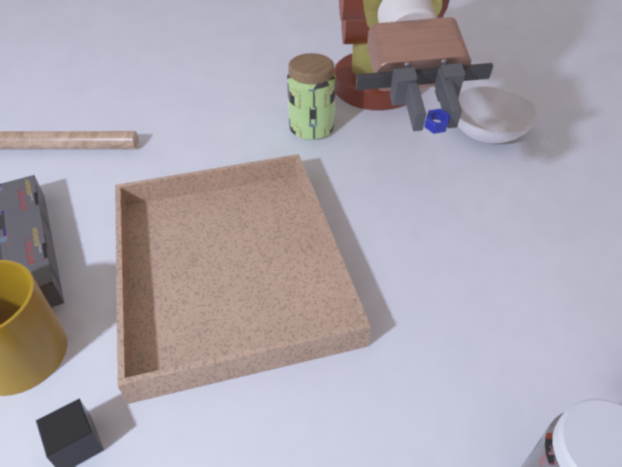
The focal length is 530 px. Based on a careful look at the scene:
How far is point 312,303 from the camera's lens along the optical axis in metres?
0.556

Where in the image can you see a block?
(69, 435)

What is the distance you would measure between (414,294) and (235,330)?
0.624 ft

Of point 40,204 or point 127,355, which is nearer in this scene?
point 127,355

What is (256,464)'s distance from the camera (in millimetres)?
443

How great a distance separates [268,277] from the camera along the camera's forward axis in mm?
581

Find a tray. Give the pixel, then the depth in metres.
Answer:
(227, 278), 0.580 metres

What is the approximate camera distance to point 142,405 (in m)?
0.480

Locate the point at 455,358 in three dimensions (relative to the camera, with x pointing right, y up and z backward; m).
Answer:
(0.138, -0.120, -0.512)

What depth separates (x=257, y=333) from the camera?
20.86 inches

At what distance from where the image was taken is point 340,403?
48.0 centimetres

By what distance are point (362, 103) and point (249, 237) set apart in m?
0.312

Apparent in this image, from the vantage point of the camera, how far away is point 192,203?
66.6 cm

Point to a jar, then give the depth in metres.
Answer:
(311, 96), 0.707 metres

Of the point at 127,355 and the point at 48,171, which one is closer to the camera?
the point at 127,355

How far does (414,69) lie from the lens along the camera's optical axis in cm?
48.0

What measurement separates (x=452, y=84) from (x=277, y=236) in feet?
0.858

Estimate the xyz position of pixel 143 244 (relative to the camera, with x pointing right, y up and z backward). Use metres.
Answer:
(-0.194, -0.013, -0.617)

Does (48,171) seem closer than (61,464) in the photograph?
No

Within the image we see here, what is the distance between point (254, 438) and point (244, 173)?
0.337 m

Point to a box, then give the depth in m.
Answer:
(29, 234), 0.584 m
